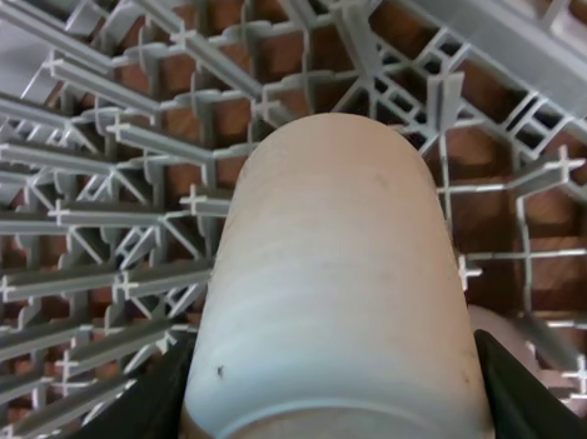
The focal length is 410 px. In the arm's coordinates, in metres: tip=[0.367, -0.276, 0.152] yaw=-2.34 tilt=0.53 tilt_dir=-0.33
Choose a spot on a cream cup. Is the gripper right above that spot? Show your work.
Cream cup: pixel (334, 275)
Going straight down, the gripper lands at: (323, 372)
Gap right in the picture ≈ 0.007 m
Gap up in the picture ≈ 0.023 m
Picture right, in the arm's axes = (cos(yaw), sin(yaw)) = (cos(-2.34), sin(-2.34)) = (-0.696, -0.718)
Picture up, in the arm's axes = (-sin(yaw), cos(yaw)) = (0.718, -0.696)
Move = gap right * picture right + gap up * picture up = 0.007 * (-0.696, -0.718) + 0.023 * (0.718, -0.696) = (0.012, -0.021) m
New position = tip + move = (0.367, -0.276) + (0.012, -0.021) = (0.379, -0.297) m
Distance to move = sqrt(0.012^2 + (-0.021)^2) = 0.024 m
Lined up (within 0.02 m)? 0.024 >= 0.02, so no
